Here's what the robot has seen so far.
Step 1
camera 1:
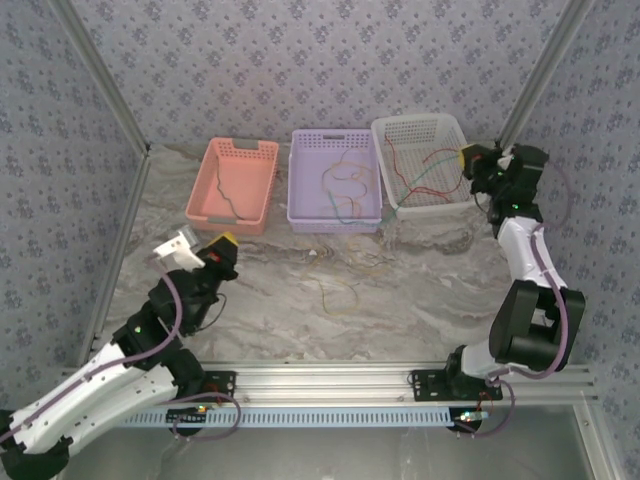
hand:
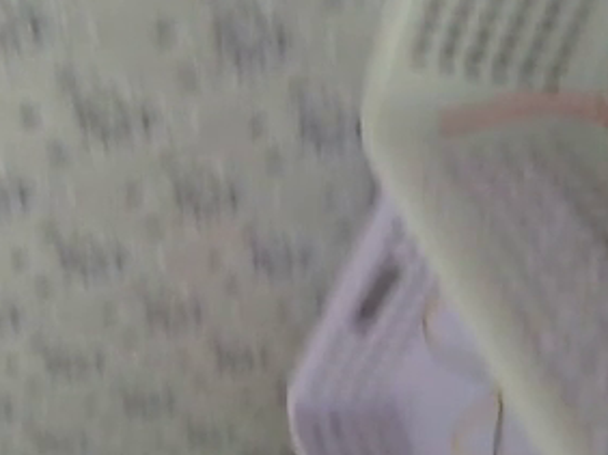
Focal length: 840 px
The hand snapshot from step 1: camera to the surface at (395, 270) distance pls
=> 51.6 centimeters
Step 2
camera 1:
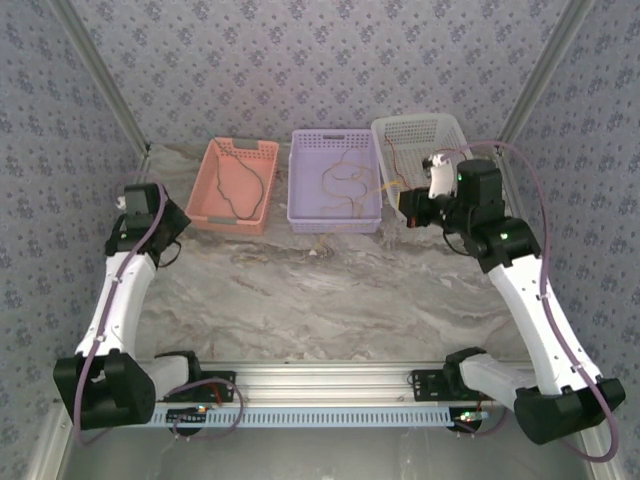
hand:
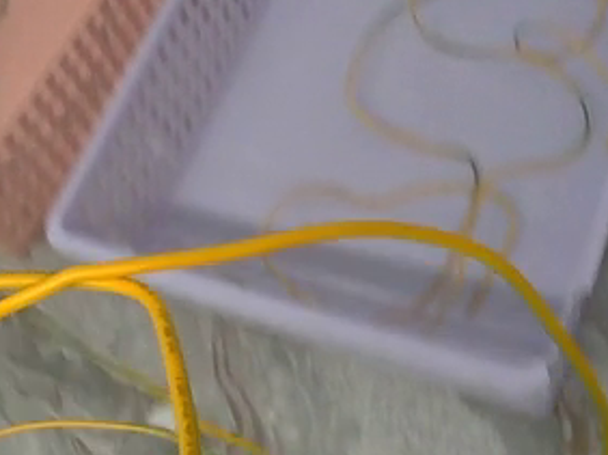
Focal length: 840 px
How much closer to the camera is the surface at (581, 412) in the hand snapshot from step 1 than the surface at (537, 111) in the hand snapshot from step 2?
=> 15.0 centimeters
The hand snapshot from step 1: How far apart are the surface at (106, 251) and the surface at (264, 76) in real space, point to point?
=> 15.9 centimeters
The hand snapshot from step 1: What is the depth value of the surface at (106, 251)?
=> 52.9 centimeters
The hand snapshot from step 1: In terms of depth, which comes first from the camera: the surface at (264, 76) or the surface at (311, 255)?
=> the surface at (264, 76)
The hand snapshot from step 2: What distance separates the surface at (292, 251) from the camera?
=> 46.9 centimeters
